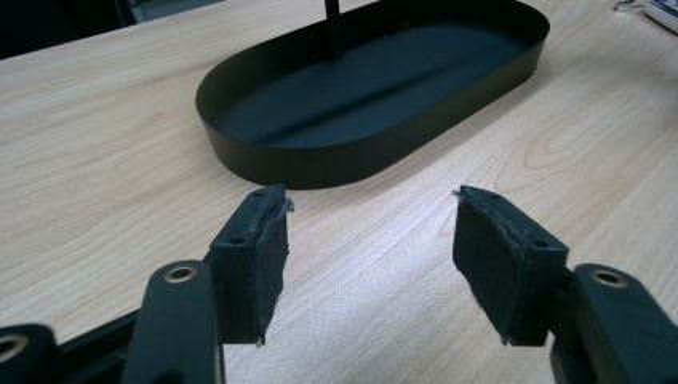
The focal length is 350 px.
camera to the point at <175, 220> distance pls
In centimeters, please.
approx. 19.2 cm
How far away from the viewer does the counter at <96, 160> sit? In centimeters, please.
approx. 23.5 cm
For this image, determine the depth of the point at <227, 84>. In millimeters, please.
approx. 262 mm
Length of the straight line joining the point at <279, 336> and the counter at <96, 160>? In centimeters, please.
approx. 18.7 cm
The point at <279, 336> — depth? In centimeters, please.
approx. 14.3 cm
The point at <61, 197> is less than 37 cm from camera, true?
yes
